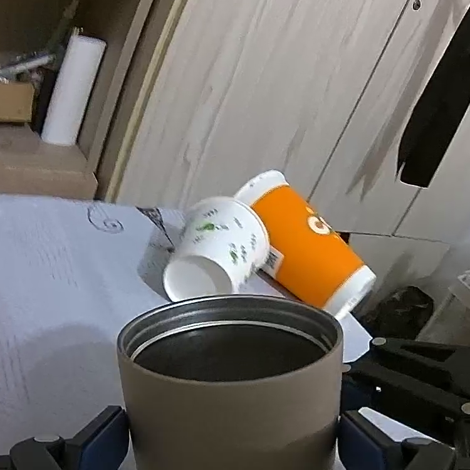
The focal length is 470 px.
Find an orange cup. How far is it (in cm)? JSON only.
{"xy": [311, 261], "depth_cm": 38.7}
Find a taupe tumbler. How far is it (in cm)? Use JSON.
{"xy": [266, 396], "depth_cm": 11.2}
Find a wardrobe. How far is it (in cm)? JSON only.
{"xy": [291, 66], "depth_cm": 64.3}
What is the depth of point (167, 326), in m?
0.160
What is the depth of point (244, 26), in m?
0.565
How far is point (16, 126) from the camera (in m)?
0.670
